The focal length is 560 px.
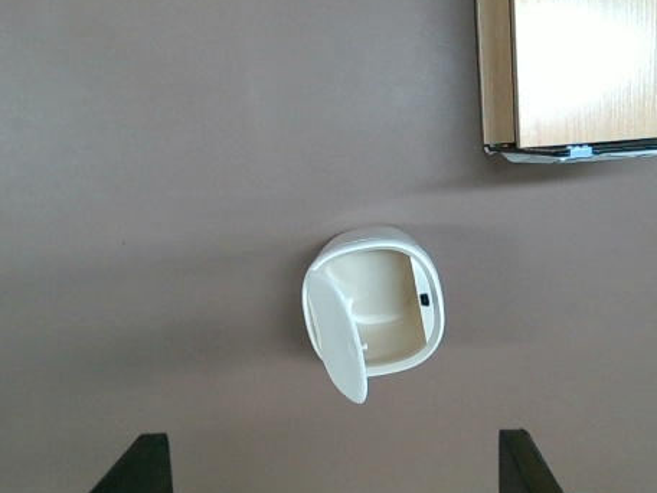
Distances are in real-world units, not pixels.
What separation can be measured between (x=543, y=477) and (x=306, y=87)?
573 millimetres

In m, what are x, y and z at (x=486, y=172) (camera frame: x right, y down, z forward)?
(0.184, -0.086, 0.632)

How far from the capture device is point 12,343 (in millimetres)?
714

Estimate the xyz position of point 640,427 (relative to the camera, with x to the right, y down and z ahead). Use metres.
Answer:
(0.394, 0.229, 0.672)

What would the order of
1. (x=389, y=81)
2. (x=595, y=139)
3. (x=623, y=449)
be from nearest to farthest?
(x=595, y=139), (x=389, y=81), (x=623, y=449)

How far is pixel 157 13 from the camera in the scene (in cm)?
63.0

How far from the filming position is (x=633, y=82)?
45.5cm

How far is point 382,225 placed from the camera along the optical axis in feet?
2.138

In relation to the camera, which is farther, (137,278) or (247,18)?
(137,278)

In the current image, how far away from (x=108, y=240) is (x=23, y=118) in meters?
0.167

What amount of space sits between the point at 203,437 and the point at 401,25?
55.3 cm

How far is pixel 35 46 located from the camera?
0.647 meters

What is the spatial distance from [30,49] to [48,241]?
0.722ft

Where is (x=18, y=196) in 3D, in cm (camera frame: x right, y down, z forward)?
(-36.4, -5.9, 68.0)

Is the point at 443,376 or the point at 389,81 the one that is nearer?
the point at 389,81

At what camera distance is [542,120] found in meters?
0.468

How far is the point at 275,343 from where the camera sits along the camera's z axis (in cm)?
68.8

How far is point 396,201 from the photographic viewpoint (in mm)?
646

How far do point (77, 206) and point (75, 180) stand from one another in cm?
3.1

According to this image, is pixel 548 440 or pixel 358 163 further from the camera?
pixel 548 440

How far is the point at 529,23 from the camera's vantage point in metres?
0.454

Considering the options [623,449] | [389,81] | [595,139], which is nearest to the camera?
[595,139]

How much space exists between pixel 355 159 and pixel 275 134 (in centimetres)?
9.5
